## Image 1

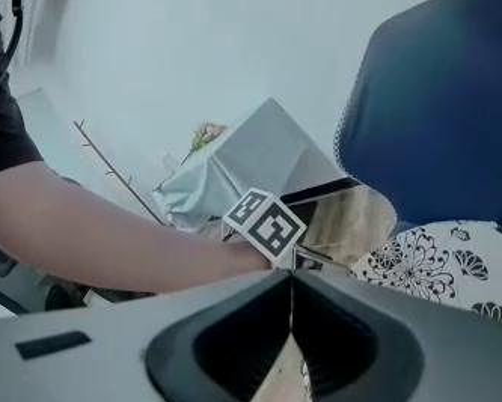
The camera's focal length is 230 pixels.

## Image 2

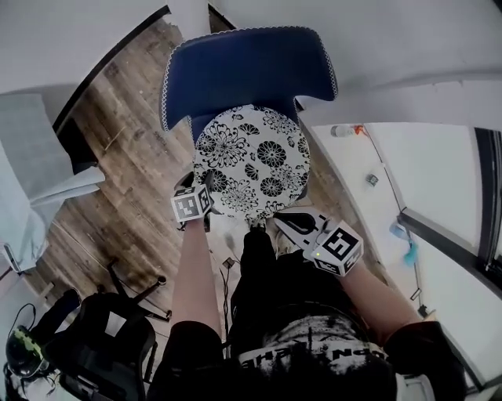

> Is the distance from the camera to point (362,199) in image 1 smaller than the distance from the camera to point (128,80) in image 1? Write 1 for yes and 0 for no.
1
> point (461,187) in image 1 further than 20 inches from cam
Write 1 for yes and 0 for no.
0
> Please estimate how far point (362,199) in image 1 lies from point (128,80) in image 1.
About 77.8 inches.
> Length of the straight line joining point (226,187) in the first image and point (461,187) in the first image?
About 38.9 inches.
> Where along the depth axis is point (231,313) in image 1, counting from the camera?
About 3.0 inches.
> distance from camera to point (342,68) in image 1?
About 36.3 inches.
